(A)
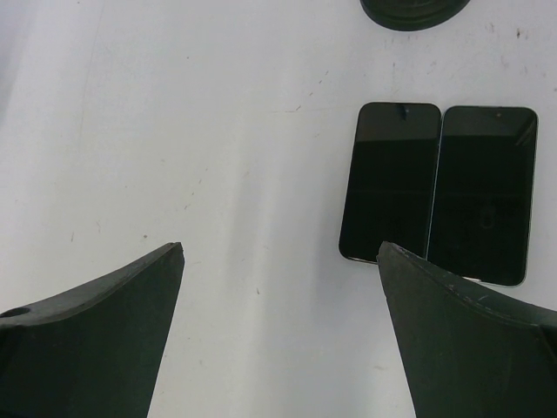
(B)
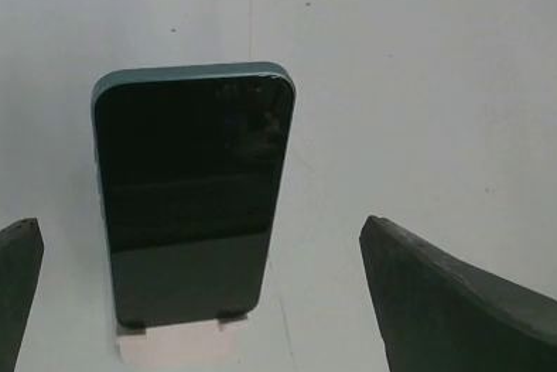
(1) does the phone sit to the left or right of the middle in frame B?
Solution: Left.
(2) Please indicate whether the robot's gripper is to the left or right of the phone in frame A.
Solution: Left.
